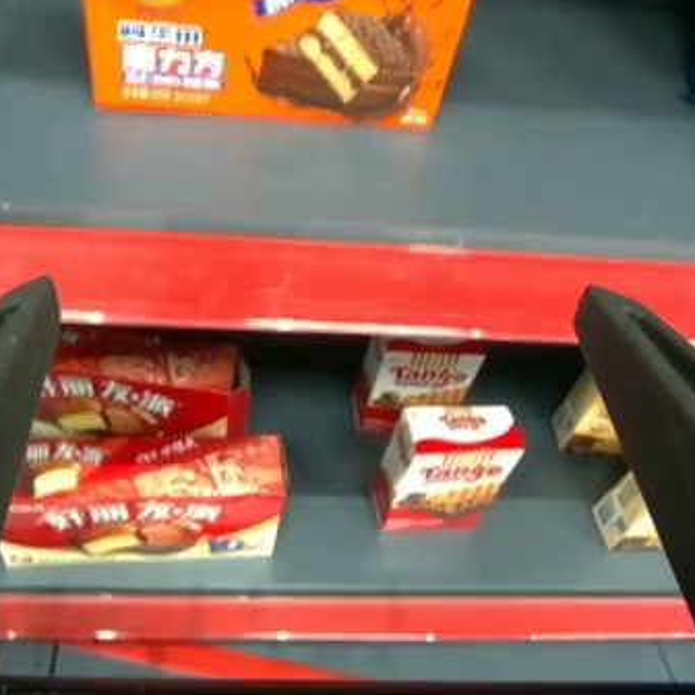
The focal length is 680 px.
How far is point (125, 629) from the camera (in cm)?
62.1
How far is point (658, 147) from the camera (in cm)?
37.5
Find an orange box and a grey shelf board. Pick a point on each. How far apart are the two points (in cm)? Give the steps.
Orange box: pixel (298, 34), depth ≈ 32.3 cm
Grey shelf board: pixel (569, 164), depth ≈ 35.3 cm
Offset in the image plane ≈ 15.3 cm
Depth offset = 35.3 - 32.3 = 3.0 cm
Total distance = √(offset in the image plane² + depth offset²) = √(15.3² + 3.0²) = 15.6 cm
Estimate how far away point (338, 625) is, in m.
0.64
